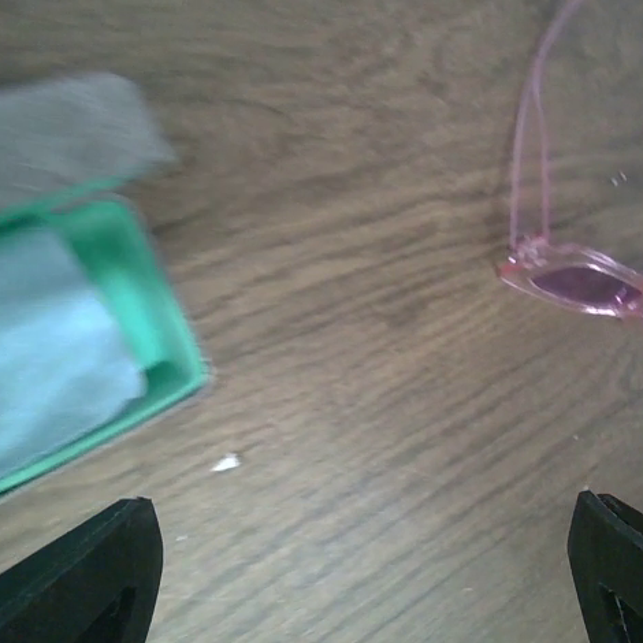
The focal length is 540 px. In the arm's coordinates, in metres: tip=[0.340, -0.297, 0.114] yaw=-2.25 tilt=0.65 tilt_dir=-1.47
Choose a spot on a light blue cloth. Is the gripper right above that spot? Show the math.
Light blue cloth: at (15, 370)
Going straight down, the gripper lands at: (225, 435)
Offset right in the image ≈ -0.061 m
Offset up in the image ≈ 0.026 m
Image right, in the arm's axes = (cos(yaw), sin(yaw)) = (cos(-2.25), sin(-2.25)) = (-0.628, -0.778)
Image up, in the arm's axes = (-sin(yaw), cos(yaw)) = (0.778, -0.628)
Move = offset right × image right + offset up × image up = -0.061 × (-0.628, -0.778) + 0.026 × (0.778, -0.628) = (0.059, 0.031) m
Goal = tip + move = (0.340, -0.297) + (0.059, 0.031) = (0.399, -0.266) m
Distance to move = √(0.059² + 0.031²) = 0.067 m
Lined up (within 0.02 m)? 0.067 ≥ 0.02, so no
